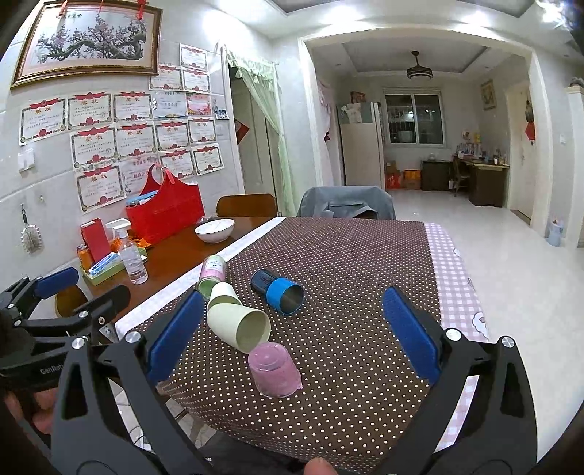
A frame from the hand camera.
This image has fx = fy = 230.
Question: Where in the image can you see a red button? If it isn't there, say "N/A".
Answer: N/A

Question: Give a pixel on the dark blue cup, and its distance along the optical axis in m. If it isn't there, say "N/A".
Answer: (278, 291), 0.42 m

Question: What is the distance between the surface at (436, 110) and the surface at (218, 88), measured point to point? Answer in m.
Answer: distance from the surface at (436, 110) to the surface at (218, 88) is roughly 4.56 m

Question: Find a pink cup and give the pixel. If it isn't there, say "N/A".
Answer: (273, 370)

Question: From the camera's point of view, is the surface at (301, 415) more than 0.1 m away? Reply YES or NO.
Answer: YES

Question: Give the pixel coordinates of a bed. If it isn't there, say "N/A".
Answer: N/A

